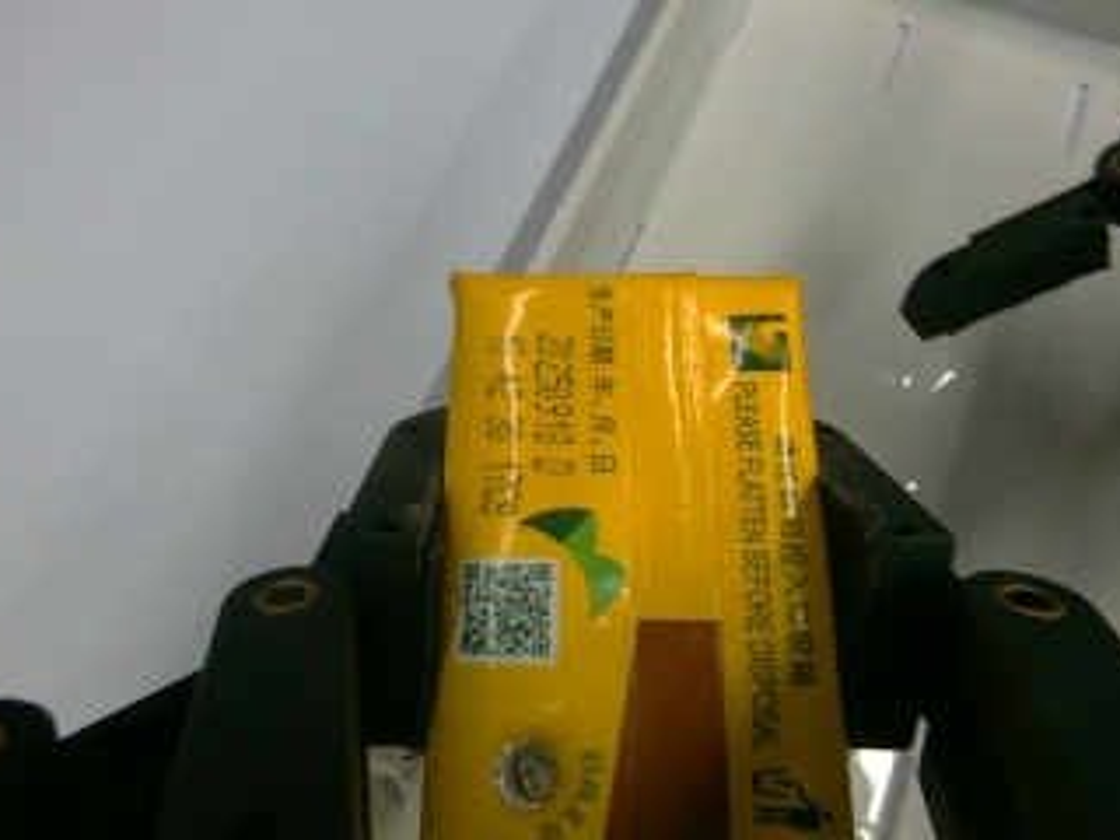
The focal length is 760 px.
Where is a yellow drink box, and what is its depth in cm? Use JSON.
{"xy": [638, 712], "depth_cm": 7.4}
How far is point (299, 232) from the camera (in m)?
0.248
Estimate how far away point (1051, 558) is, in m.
0.212
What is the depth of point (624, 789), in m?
0.071
